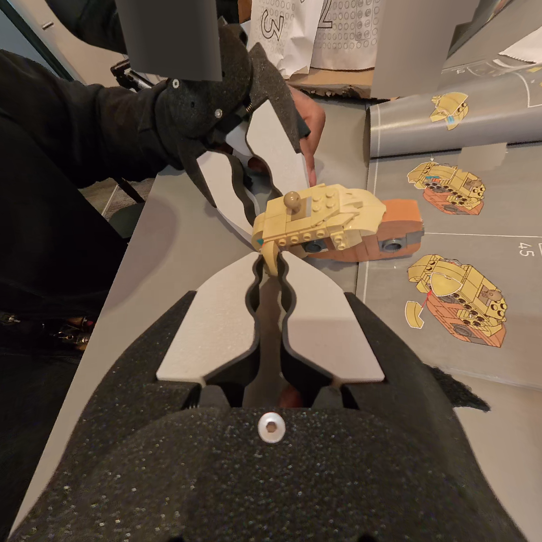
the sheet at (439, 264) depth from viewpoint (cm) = 16
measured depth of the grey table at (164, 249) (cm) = 24
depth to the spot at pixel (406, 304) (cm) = 15
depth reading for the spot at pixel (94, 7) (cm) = 9
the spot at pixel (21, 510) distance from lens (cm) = 15
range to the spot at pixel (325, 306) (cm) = 9
